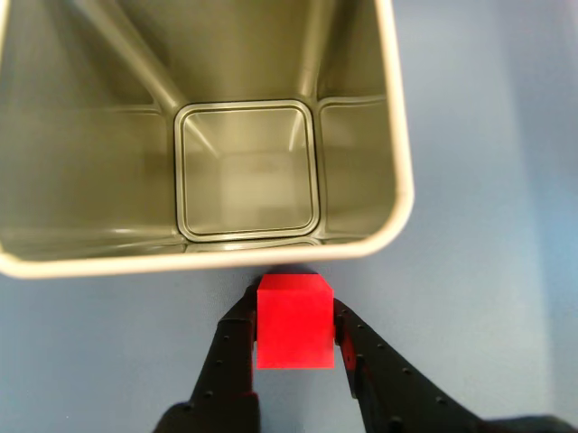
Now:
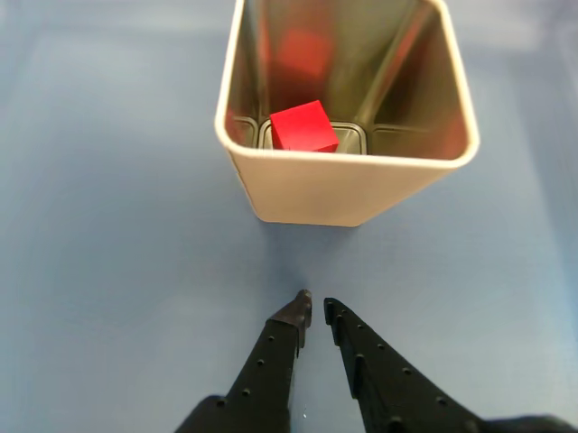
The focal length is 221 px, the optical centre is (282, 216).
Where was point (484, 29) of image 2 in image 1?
out of view
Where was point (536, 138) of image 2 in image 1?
[525, 96]
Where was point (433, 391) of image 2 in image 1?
on the gripper
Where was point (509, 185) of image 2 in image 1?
[489, 157]
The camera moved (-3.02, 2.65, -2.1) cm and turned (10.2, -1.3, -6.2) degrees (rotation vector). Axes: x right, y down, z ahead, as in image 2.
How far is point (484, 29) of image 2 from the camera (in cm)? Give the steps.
Same point in image 1: out of view, so can't triangulate
Depth: about 19.4 cm
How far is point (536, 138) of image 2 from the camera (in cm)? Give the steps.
Same point in image 1: (525, 96)
Lens distortion: too large to triangulate
Depth: about 17.8 cm
